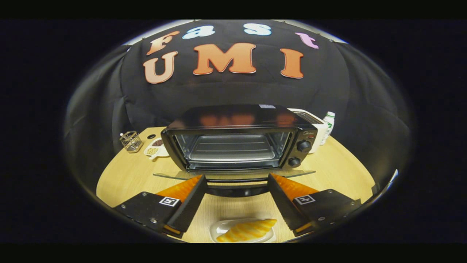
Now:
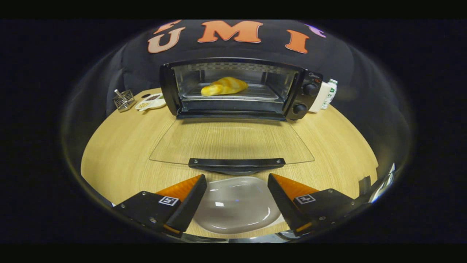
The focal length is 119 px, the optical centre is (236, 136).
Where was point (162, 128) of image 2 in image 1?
[174, 178]
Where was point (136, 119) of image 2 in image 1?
[148, 166]
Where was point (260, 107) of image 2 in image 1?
[258, 164]
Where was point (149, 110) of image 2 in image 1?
[158, 157]
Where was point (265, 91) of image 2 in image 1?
[263, 145]
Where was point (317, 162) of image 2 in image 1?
hidden
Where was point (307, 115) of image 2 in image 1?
[305, 159]
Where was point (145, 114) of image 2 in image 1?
[155, 161]
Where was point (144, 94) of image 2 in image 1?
[150, 134]
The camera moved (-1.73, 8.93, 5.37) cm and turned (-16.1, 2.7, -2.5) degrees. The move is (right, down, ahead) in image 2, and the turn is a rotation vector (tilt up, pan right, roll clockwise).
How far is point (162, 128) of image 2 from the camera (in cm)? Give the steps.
Match in image 1: (174, 178)
Lens distortion: too large to triangulate
Depth by eye ≈ 28.1 cm
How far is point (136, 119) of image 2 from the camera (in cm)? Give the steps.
Match in image 1: (148, 166)
Lens distortion: too large to triangulate
Depth by eye ≈ 30.5 cm
